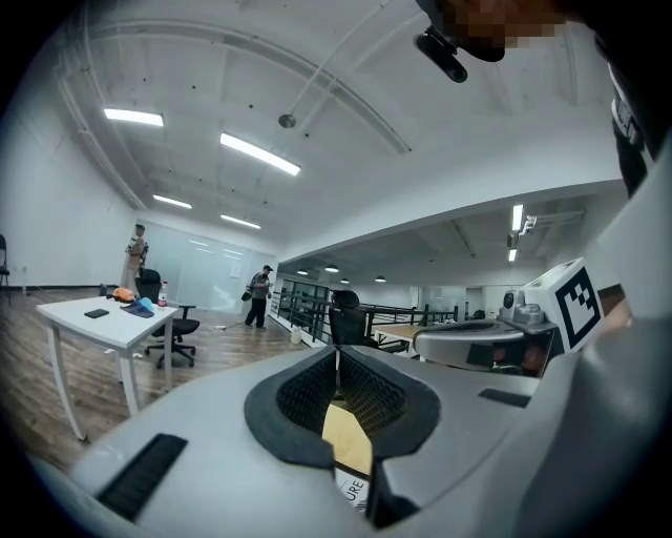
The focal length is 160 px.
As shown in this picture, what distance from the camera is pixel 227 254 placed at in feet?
15.80

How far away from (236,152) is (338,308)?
3.80 meters

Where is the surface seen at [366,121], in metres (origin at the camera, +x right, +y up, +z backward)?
(0.399, 2.002, -1.682)

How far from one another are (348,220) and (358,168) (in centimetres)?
111.2

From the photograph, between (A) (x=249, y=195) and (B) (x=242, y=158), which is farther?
(A) (x=249, y=195)

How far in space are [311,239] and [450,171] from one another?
330.9 centimetres

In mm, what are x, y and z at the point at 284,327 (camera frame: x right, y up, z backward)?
(-1542, -1703, -4278)

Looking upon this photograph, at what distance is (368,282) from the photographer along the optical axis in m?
6.45

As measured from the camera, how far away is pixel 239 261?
5.06 m

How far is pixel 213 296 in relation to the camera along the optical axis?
4.39 metres

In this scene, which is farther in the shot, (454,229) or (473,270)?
(473,270)

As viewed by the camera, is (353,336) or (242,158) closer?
(353,336)

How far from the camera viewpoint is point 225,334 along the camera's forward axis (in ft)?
8.62

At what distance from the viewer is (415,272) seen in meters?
6.15

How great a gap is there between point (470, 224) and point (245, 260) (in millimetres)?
7201

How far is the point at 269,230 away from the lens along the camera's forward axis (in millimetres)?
5765

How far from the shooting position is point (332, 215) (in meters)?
3.46

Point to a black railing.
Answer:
(305,305)
